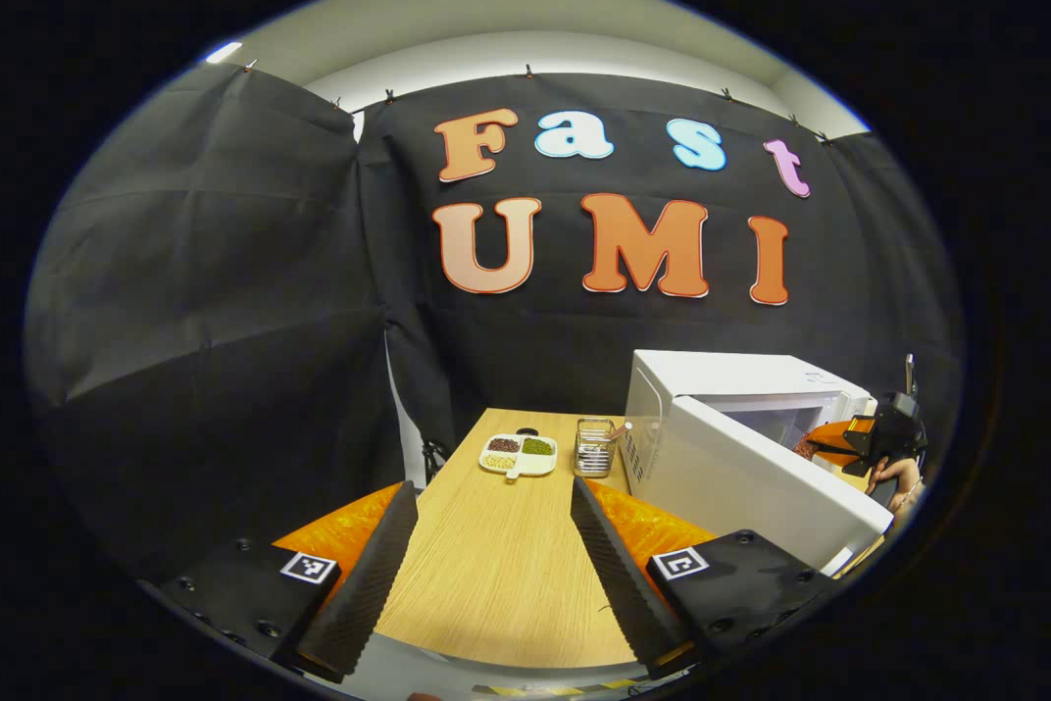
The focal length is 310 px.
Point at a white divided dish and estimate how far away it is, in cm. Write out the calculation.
Pixel: (532, 464)
Edges: (479, 458), (556, 458)
Size in the image = 556 - 479 = 77 px
Physical size ≈ 16.1 cm
Depth = focal length × physical size / size in the image = 310 × 16.1 / 77 = 64.8 cm
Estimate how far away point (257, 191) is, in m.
0.535
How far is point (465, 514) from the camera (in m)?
0.467
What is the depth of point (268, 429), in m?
0.587
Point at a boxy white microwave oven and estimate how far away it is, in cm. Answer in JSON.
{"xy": [742, 472], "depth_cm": 21.3}
